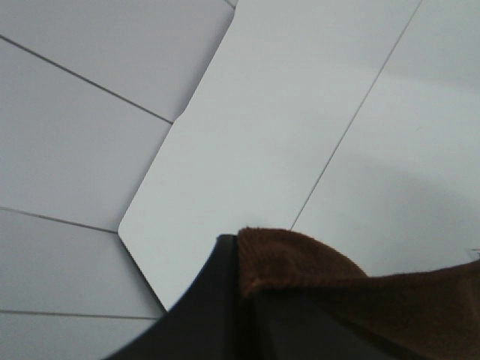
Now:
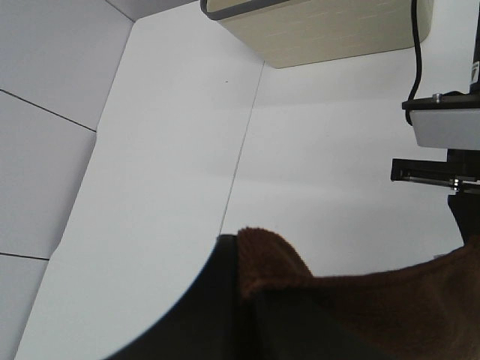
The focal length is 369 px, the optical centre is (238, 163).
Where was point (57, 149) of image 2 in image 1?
[198, 19]
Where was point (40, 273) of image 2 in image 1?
[165, 132]
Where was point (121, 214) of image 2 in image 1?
[247, 92]
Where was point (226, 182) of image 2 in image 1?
[370, 75]
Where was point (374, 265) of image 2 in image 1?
out of view
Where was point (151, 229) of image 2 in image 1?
[276, 110]
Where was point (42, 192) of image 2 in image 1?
[179, 58]
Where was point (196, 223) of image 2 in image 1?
[326, 112]
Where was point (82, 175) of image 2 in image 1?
[214, 51]
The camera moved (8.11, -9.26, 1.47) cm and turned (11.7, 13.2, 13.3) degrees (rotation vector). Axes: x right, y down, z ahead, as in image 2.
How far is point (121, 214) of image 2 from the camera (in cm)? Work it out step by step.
Same point in image 1: (247, 92)
Lens distortion: small
Corrected for the turn = (247, 92) rotated by (-11.7, -13.2, -13.3) degrees = (154, 177)
Disparity in y = 177 - 214 = -37 px
Pixels from centre = 177 - 163 = 14 px
Depth = (focal length * move down - pixels from centre * move ahead) / disparity = (369 * (-9.26) - 14 * 1.47) / (-37) = (-3416.94 - 20.58) / (-37) = -3437.52 / (-37) = 92.9 cm
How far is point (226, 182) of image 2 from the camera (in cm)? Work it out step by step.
Same point in image 1: (370, 75)
Lens distortion: small
Corrected for the turn = (370, 75) rotated by (-11.7, -13.2, -13.3) degrees = (265, 138)
Disparity in y = 138 - 182 = -44 px
Pixels from centre = 138 - 163 = -25 px
Depth = (focal length * move down - pixels from centre * move ahead) / disparity = (369 * (-9.26) - (-25) * 1.47) / (-44) = (-3416.94 - (-36.75)) / (-44) = -3380.19 / (-44) = 76.8 cm
